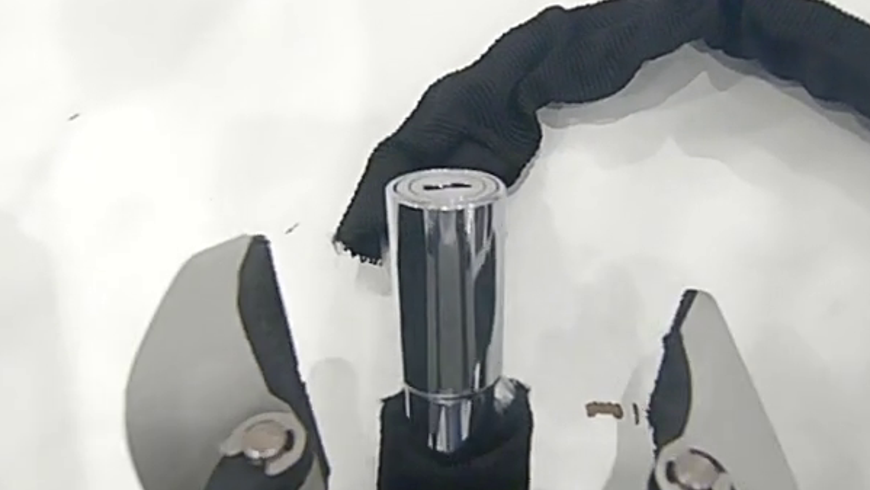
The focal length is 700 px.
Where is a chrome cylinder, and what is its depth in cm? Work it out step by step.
Position in the image: (445, 215)
Opposite edges: (445, 169), (451, 452)
Span in the image = √((451 - 445)² + (452 - 169)²) = 283 px
Real span ≈ 4.3 cm
Depth = focal length · real span / span in the image = 700 · 4.3 / 283 = 10.6 cm
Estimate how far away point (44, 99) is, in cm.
20.0
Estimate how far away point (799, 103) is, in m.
0.179
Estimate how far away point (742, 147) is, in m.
0.176
